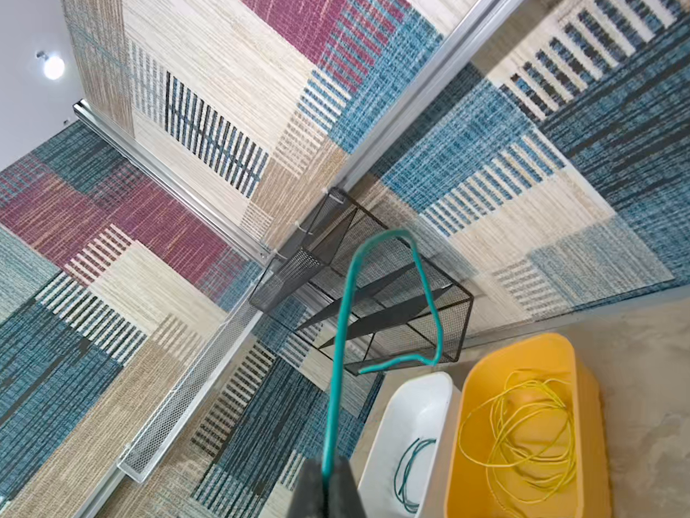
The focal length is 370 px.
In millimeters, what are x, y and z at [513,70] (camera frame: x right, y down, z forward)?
(181, -190, 416)

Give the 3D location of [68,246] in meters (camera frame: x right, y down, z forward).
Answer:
(-0.582, -0.025, 0.747)

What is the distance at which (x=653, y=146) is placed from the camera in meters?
0.406

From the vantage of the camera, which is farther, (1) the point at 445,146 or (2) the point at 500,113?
(1) the point at 445,146

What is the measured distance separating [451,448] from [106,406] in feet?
2.102

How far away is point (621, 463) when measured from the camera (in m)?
0.388

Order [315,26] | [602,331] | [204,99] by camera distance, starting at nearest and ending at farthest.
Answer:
1. [315,26]
2. [602,331]
3. [204,99]

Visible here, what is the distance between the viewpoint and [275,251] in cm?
82.5

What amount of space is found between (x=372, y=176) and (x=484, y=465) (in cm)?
41.1

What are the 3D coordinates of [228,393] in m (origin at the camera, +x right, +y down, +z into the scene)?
(-0.261, 0.281, 0.806)

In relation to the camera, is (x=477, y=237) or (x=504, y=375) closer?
(x=504, y=375)

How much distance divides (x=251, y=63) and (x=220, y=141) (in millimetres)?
192

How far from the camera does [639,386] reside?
0.423m

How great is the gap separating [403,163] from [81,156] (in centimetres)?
73.8

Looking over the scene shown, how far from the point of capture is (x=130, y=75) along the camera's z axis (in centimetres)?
68.1

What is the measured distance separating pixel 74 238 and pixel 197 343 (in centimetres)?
33.1

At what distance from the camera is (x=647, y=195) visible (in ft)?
1.443

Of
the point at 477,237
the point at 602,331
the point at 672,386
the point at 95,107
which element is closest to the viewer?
the point at 672,386

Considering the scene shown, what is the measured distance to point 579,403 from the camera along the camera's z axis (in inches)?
15.46

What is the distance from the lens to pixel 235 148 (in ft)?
2.281

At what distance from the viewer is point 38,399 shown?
64.5 cm

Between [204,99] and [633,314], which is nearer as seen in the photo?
[633,314]

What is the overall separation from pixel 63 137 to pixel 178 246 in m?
0.339
